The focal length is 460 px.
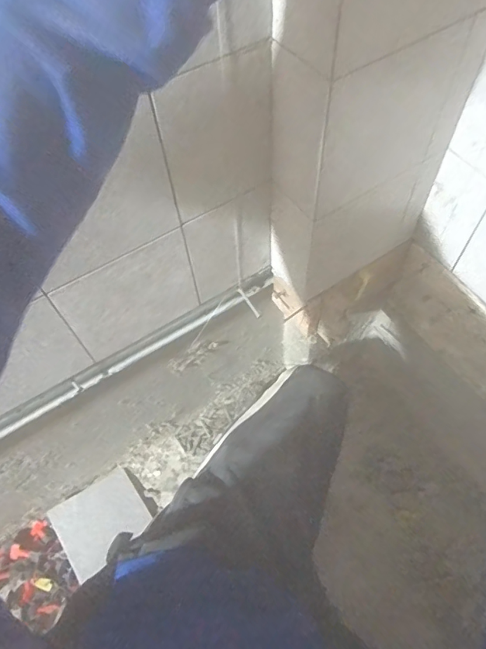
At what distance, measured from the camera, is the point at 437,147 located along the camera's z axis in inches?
19.37

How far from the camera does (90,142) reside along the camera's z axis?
235mm

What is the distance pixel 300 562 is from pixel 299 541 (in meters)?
0.023

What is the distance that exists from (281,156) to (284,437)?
34.4cm

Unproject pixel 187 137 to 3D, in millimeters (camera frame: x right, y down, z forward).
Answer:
(-48, -162, 399)

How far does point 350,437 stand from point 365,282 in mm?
376

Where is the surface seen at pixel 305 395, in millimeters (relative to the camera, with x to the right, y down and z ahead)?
(87, 99, 644)

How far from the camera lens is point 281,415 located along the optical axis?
2.049 feet

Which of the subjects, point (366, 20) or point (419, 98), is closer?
point (366, 20)

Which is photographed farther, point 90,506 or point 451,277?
point 90,506

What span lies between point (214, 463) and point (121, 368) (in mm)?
173

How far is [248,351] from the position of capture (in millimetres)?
817

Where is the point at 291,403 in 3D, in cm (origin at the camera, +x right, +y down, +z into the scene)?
(6.7, 10.9, 63.6)

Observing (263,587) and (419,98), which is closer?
(419,98)

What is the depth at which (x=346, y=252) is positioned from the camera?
559 mm

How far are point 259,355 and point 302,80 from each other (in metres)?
0.549

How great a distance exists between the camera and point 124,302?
0.504 m

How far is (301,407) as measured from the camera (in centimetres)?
62.9

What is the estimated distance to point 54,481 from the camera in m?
0.755

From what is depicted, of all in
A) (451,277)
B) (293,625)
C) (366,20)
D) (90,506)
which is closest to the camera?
(366,20)

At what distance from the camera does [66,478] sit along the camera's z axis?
76.8cm

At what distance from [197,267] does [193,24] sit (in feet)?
1.039

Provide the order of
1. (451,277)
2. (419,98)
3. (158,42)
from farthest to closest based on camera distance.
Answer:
(451,277), (419,98), (158,42)
